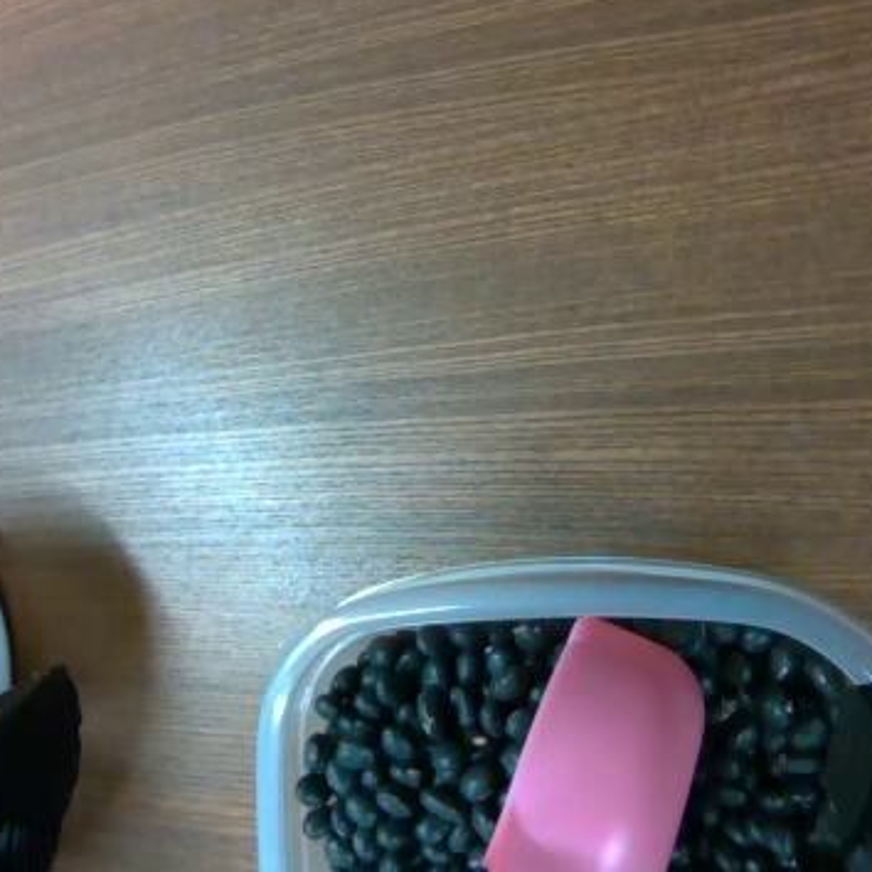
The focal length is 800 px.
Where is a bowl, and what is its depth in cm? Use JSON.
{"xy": [555, 587], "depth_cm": 18.4}
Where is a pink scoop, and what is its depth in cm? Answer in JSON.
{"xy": [599, 794], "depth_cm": 16.6}
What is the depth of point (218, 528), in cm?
30.8
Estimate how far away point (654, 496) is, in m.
0.247
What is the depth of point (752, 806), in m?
0.200
